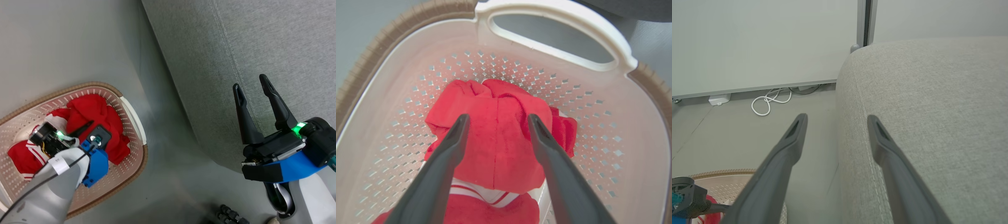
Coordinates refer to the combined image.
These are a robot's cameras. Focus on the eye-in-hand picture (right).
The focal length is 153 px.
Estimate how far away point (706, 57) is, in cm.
61.4
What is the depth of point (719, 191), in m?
0.370
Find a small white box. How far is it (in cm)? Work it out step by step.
Pixel: (719, 99)
Opposite edges: (709, 101), (729, 98)
Span in pixels = sqrt((729 - 709)**2 + (101 - 98)**2) = 20 px
Real span ~ 10.0 cm
Depth = focal length * real span / span in pixels = 153 * 10.0 / 20 = 76.5 cm
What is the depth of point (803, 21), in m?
0.560
